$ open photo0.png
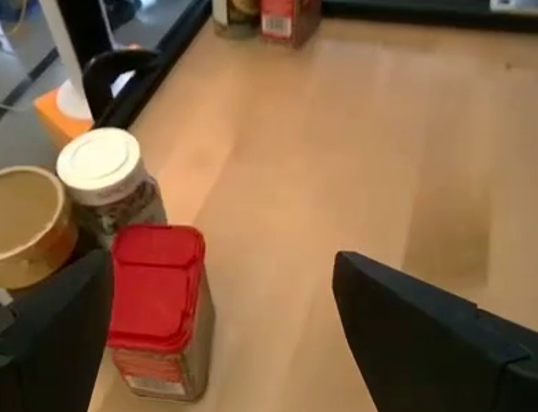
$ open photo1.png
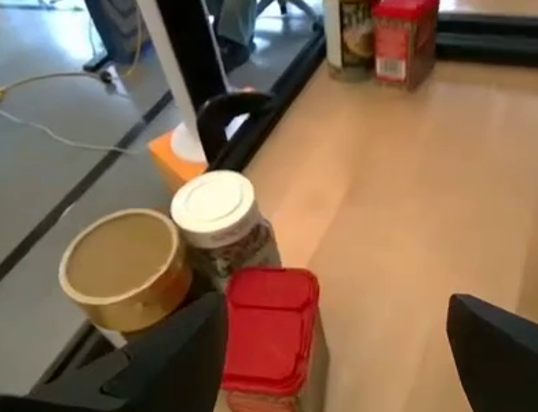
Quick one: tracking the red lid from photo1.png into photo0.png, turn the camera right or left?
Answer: left
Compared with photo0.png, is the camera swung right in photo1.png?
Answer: no
